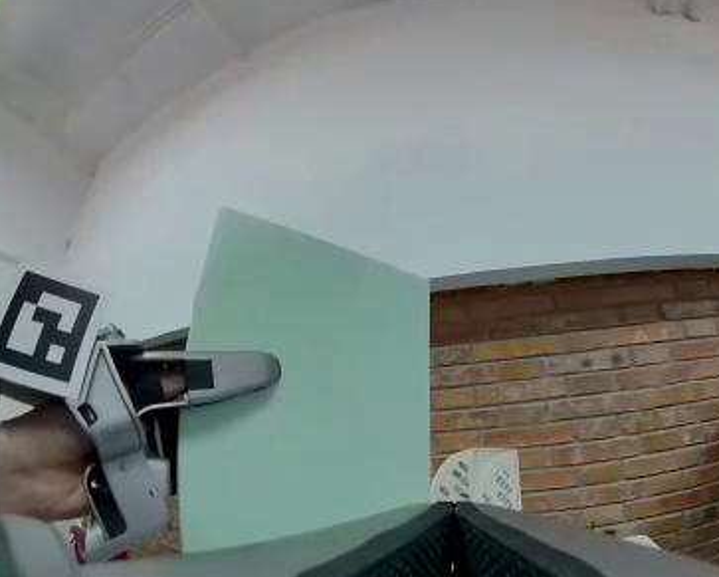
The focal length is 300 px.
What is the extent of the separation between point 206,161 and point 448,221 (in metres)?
1.144

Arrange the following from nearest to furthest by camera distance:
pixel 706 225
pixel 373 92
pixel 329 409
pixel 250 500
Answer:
pixel 250 500 < pixel 329 409 < pixel 706 225 < pixel 373 92

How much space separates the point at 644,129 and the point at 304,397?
1058mm

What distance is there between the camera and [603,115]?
0.656 meters

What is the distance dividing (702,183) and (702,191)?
0.030 m

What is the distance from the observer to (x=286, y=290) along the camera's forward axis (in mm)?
258

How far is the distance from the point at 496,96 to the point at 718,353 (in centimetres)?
100.0

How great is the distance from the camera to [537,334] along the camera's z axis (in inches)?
25.90

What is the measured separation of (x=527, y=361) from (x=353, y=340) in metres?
0.581

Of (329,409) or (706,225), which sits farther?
(706,225)

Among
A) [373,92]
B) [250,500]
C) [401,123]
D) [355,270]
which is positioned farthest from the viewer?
[373,92]

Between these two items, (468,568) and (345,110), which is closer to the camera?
(468,568)

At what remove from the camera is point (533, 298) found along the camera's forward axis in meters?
0.693

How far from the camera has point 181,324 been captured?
1.040m

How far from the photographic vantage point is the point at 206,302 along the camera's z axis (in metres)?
0.230

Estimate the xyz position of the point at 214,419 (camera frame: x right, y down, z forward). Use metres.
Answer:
(-0.105, 0.084, 0.199)

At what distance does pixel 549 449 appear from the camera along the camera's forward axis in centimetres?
54.5

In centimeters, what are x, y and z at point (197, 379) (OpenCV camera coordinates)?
(-10.2, 5.0, 17.9)

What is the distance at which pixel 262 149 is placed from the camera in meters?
1.166

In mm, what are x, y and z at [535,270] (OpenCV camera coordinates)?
(397, -57, 618)

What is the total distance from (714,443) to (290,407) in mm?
972

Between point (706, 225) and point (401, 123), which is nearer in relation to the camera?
point (706, 225)

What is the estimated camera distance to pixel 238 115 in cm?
136.9
